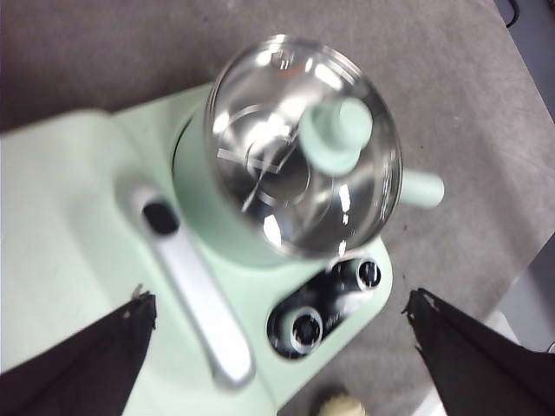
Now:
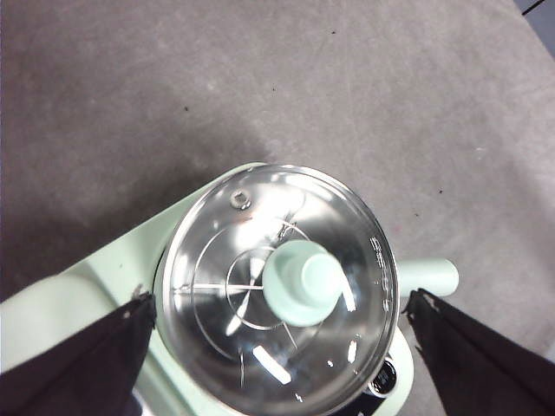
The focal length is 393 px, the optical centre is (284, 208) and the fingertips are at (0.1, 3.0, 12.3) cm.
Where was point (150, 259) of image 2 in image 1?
[171, 132]
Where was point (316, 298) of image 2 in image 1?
[352, 137]
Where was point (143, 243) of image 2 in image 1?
[167, 116]
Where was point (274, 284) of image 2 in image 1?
[310, 132]
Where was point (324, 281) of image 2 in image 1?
[361, 120]
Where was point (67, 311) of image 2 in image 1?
[104, 148]
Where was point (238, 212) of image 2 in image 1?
[276, 73]
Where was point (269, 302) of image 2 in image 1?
[305, 151]
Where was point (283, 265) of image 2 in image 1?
[319, 115]
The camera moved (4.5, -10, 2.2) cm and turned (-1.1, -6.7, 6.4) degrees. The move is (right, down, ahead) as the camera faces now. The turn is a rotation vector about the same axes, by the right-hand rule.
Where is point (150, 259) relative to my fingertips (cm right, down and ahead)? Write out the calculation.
Match in image 1: (171, 132)
Lens distortion: small
Without the rotation = (171, 132) rotated by (1.1, 6.7, -6.4) degrees = (211, 137)
Parallax in y = 137 − 259 = -122 px
Pixels from centre = 137 − 208 = -71 px
Depth = (focal length × move down − pixels from centre × move ahead) / parallax = (393 × (-10) − (-71) × 2.2) / (-122) = (-3930 − (-156.2)) / (-122) = -3773.8 / (-122) = 30.9 cm
Right of the camera = (x − centre x) × depth / focal length = (150 − 284) × 30.9 / 393 = -10.5 cm
Down from the camera = (y − centre y) × depth / focal length = (259 − 208) × 30.9 / 393 = 4.0 cm
Offset = (right, down, depth) − fingertips = (-10.5, 4.0, 30.9) − (0.1, 3.0, 12.3) = (-10.6, 1.0, 18.6) cm
Would closing now pinch that exact spot? no
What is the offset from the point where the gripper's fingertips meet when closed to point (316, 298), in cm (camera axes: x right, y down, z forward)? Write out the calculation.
Match in image 1: (352, 137)
Lens distortion: small
Without the rotation = (352, 137) rotated by (1.1, 6.7, -6.4) degrees = (392, 117)
Parallax in y = 117 − 298 = -181 px
Pixels from centre = 117 − 208 = -91 px
Depth = (focal length × move down − pixels from centre × move ahead) / parallax = (393 × (-10) − (-91) × 2.2) / (-181) = (-3930 − (-200.2)) / (-181) = -3729.8 / (-181) = 20.6 cm
Right of the camera = (x − centre x) × depth / focal length = (316 − 284) × 20.6 / 393 = 1.7 cm
Down from the camera = (y − centre y) × depth / focal length = (298 − 208) × 20.6 / 393 = 4.7 cm
Offset = (right, down, depth) − fingertips = (1.7, 4.7, 20.6) − (0.1, 3.0, 12.3) = (1.6, 1.7, 8.3) cm
Would closing now pinch that exact spot? no
